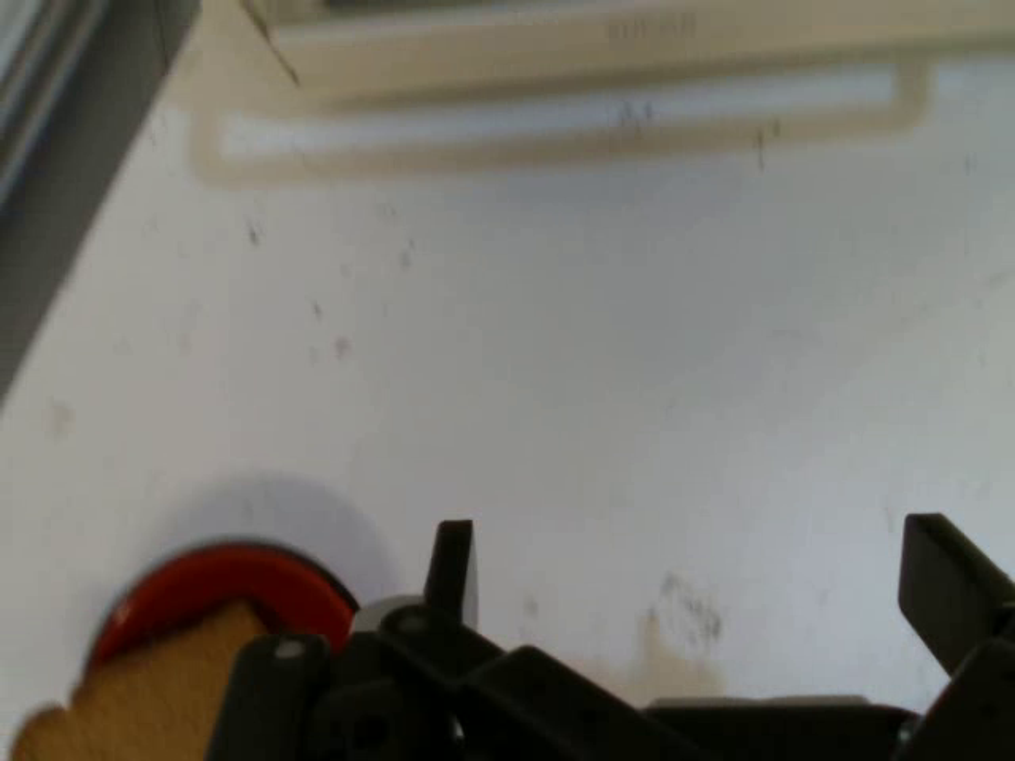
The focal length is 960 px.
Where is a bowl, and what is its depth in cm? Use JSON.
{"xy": [224, 577], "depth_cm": 48.4}
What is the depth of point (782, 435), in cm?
48.2
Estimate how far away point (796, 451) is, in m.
0.479
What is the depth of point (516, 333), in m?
0.522
